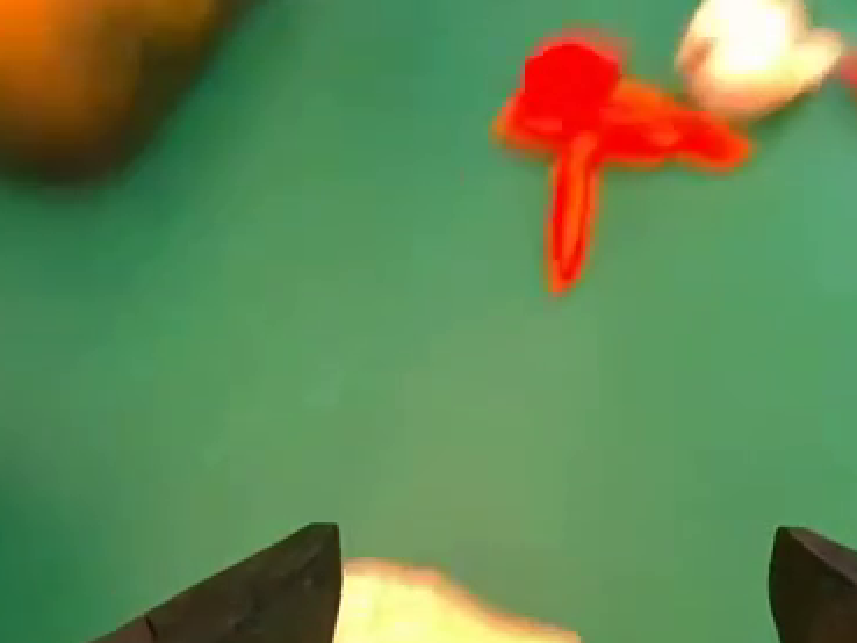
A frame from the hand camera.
Query: How far does the hand need to go straight ahead to be even with the white garlic bulb at (753, 59)?
[A] 693 mm
[B] 187 mm
[C] 360 mm
Result: [B]
Query: Determine the left-right offset of the white garlic bulb at (753, 59) from the fingertips.
[A] 78 mm left
[B] 78 mm right
Result: [B]
Query: The white garlic bulb at (753, 59): does the gripper go up or down in its camera picture to point straight at it?
[A] down
[B] up
Result: [B]
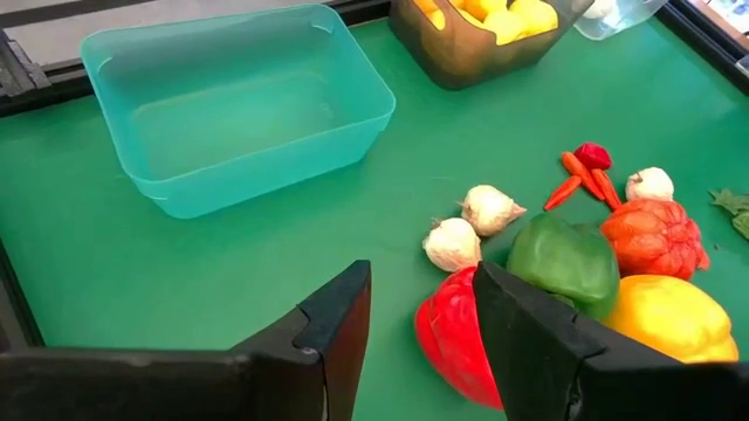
Query: How far does the hand need to go straight ahead to be even with the yellow lemon at (506, 23)?
[A] 552 mm
[B] 890 mm
[C] 212 mm
[D] 342 mm
Result: [D]
Query: Determine the left-right offset of the red pepper at (591, 152) from the fingertips.
[A] 207 mm left
[B] 207 mm right
Result: [B]
Query: The yellow lemon at (506, 23): does the gripper go up or down in its camera picture to point straight at it?
[A] down
[B] up
Result: [B]
